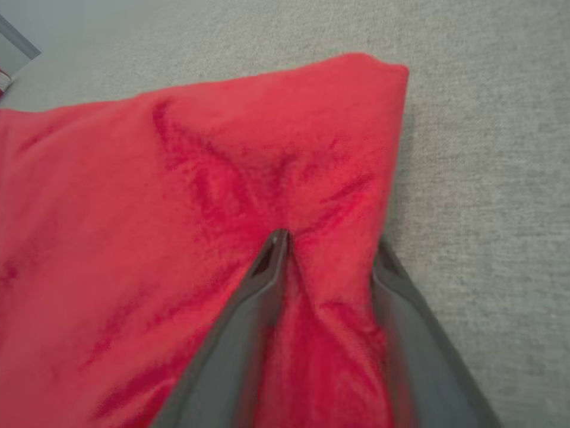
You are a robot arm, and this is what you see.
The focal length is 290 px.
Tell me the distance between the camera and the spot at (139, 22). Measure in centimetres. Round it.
~30 cm

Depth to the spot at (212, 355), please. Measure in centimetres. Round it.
~7 cm

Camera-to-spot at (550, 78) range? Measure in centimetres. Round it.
~9 cm

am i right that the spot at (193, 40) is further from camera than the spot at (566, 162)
yep

